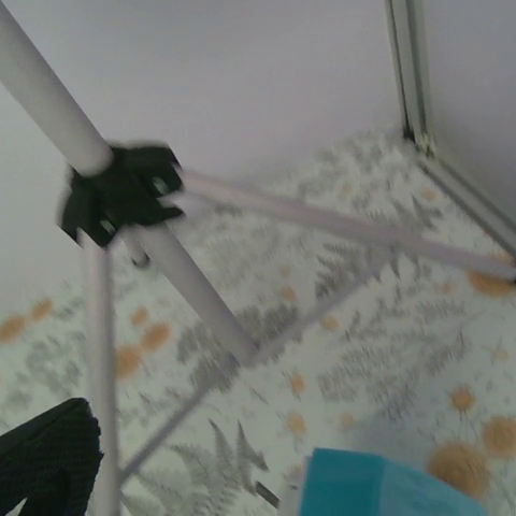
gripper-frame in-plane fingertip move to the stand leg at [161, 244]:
Left: 0.093 metres / down: 0.028 metres
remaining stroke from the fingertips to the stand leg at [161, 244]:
0.158 metres
